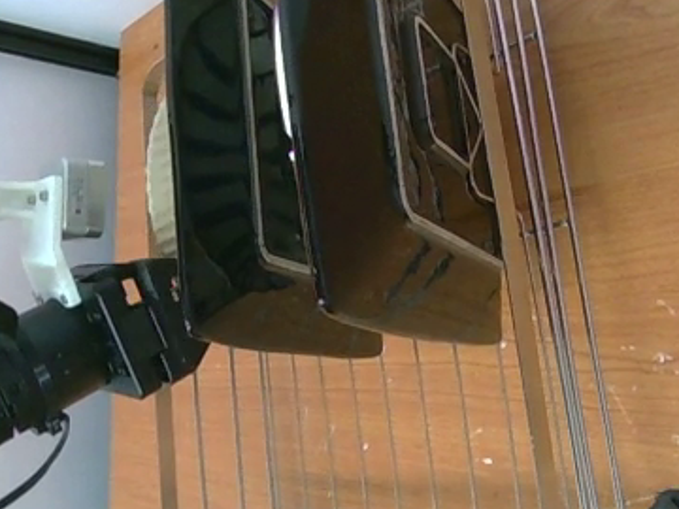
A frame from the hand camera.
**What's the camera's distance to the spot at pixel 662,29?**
around 39.1 cm

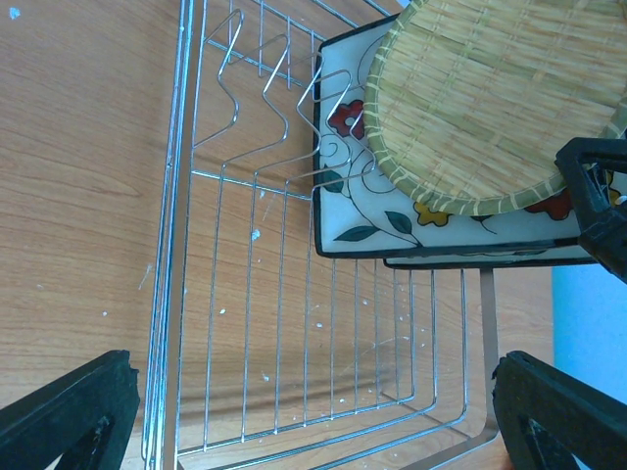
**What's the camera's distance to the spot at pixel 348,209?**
around 33.5 cm

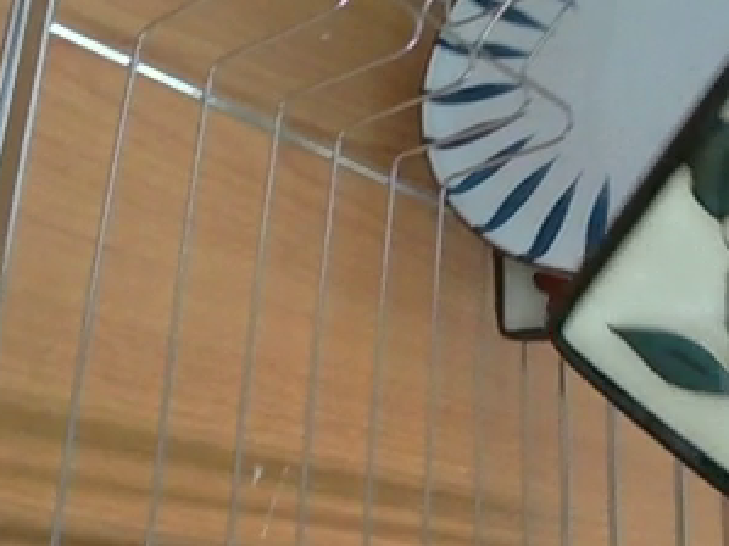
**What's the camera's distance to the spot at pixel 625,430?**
around 52.2 cm

